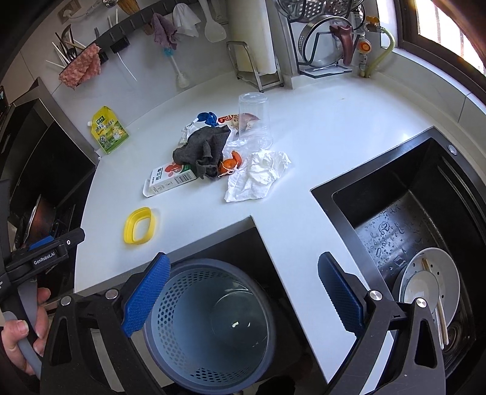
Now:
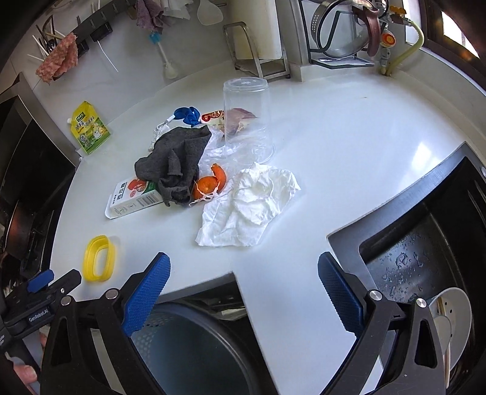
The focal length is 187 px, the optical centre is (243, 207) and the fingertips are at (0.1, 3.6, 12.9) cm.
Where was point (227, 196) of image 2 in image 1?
[244, 170]
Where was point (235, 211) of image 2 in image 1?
[250, 178]
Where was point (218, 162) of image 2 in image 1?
[235, 150]
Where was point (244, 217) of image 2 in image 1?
[256, 181]
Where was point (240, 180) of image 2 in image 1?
[251, 159]
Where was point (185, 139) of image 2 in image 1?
[212, 134]
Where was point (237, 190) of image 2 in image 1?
[250, 165]
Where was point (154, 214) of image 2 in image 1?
[188, 188]
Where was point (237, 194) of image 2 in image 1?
[250, 168]
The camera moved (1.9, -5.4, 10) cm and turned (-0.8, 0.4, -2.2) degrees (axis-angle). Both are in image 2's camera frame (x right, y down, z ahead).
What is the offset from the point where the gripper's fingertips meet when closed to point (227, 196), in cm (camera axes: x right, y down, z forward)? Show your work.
In image 1: (244, 170)
Lens distortion: small
Without the rotation = (244, 170) rotated by (0.8, -0.4, 2.2) degrees = (244, 167)
Shift in y = 167 - 196 = -29 px
Pixels from centre = 167 - 207 = -40 px
Depth = (focal length * move down - pixels from centre * move ahead) / shift = (187 * (-5.4) - (-40) * 10) / (-29) = (-1009.8 - (-400)) / (-29) = -609.8 / (-29) = 21.0 cm
Right of the camera = (x - centre x) * depth / focal length = (227 - 243) * 21.0 / 187 = -1.8 cm
Down from the camera = (y - centre y) * depth / focal length = (196 - 207) * 21.0 / 187 = -1.2 cm
Offset = (right, down, depth) - fingertips = (-1.8, -1.2, 21.0) - (0.1, 3.6, 12.9) = (-1.9, -4.8, 8.1) cm
Between the fingers? no
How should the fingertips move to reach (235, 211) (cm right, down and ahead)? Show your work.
In image 1: (250, 178)
Lens distortion: small
Without the rotation = (250, 178) rotated by (0.8, -0.4, 2.2) degrees = (250, 176)
Shift in y = 176 - 211 = -35 px
Pixels from centre = 176 - 207 = -31 px
Depth = (focal length * move down - pixels from centre * move ahead) / shift = (187 * (-5.4) - (-31) * 10) / (-35) = (-1009.8 - (-310)) / (-35) = -699.8 / (-35) = 20.0 cm
Right of the camera = (x - centre x) * depth / focal length = (235 - 243) * 20.0 / 187 = -0.9 cm
Down from the camera = (y - centre y) * depth / focal length = (211 - 207) * 20.0 / 187 = 0.4 cm
Offset = (right, down, depth) - fingertips = (-0.9, 0.4, 20.0) - (0.1, 3.6, 12.9) = (-1.0, -3.2, 7.1) cm
Between the fingers? no
